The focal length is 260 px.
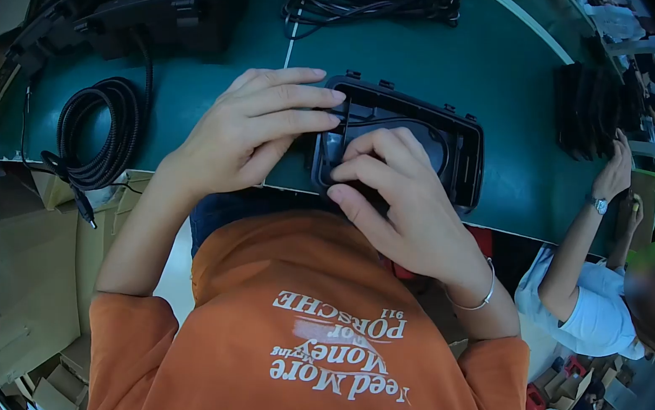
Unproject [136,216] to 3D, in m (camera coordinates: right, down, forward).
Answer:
(-0.190, 0.008, 0.204)

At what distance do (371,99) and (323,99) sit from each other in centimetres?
7.7

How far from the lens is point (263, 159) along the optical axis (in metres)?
0.20

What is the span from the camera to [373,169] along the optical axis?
181 mm

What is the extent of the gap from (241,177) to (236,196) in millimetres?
220

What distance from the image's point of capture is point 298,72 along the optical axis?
0.608 ft

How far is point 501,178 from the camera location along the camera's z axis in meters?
0.31

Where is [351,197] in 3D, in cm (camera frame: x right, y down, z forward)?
(1.8, -0.6, 19.2)

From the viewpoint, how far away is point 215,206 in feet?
1.33

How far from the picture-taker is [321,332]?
0.18 metres

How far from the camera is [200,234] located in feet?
1.35

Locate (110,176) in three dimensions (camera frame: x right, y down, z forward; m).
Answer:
(-0.230, -0.036, 0.201)

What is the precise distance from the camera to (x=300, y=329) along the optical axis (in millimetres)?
181

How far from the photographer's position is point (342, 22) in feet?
0.79
